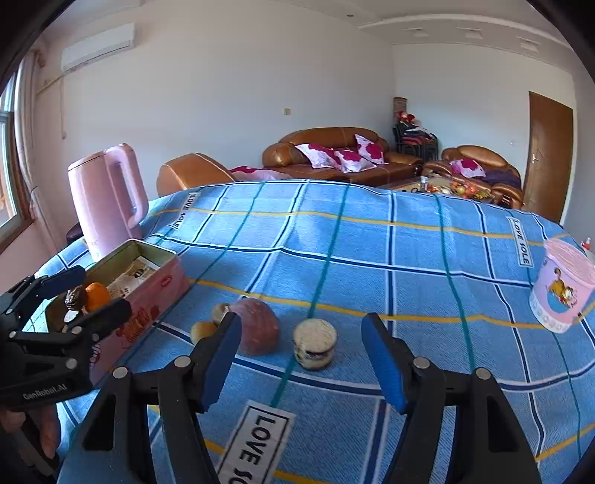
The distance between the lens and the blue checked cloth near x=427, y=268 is 25 centimeters.
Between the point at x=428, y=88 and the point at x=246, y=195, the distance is 439 centimeters.
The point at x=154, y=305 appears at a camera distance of 21 centimeters.
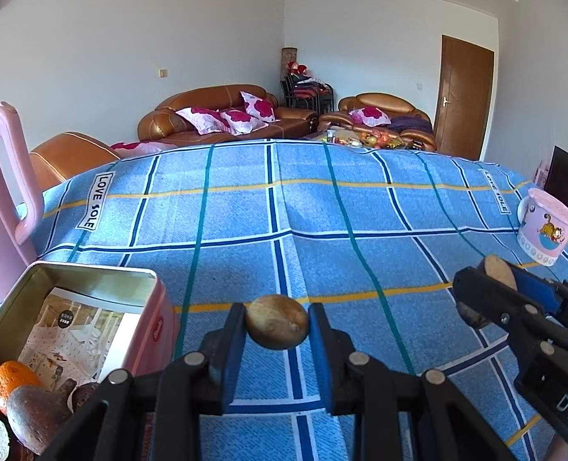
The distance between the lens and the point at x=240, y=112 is 241 centimeters.
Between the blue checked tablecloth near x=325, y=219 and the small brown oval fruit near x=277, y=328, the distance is 18 centimeters.
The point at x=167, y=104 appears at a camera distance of 209 centimeters.
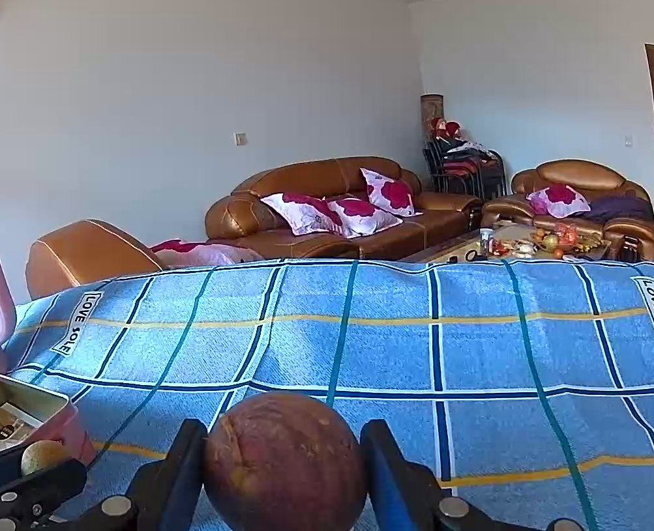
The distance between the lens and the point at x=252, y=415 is 10 centimeters.
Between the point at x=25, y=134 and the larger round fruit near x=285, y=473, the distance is 246 centimeters.
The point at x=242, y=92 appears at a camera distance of 270 centimeters.
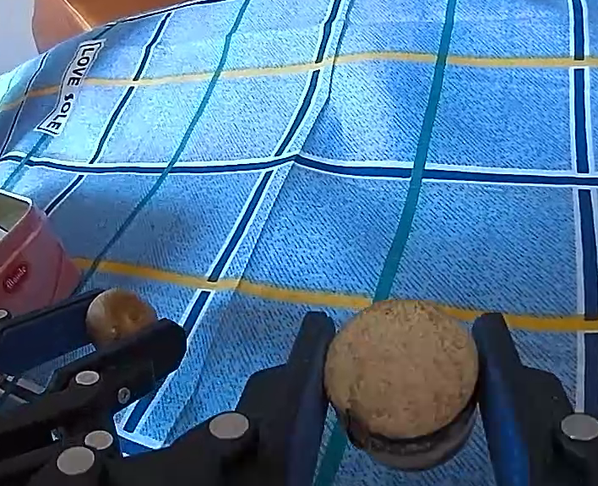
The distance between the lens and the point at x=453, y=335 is 10 centimeters.
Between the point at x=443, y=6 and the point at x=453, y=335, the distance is 25 centimeters.
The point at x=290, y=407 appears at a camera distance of 9 centimeters.
